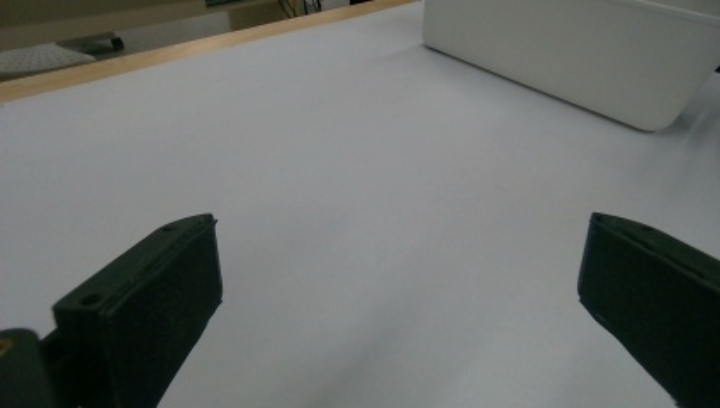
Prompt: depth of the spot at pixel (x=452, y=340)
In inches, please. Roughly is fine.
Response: 7

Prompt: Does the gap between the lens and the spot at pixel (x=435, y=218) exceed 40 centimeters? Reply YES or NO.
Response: NO

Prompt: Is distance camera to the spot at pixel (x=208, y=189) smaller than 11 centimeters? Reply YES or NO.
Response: NO

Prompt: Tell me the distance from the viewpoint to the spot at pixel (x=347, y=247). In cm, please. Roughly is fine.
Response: 21

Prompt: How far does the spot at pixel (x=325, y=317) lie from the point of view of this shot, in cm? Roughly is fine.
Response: 18

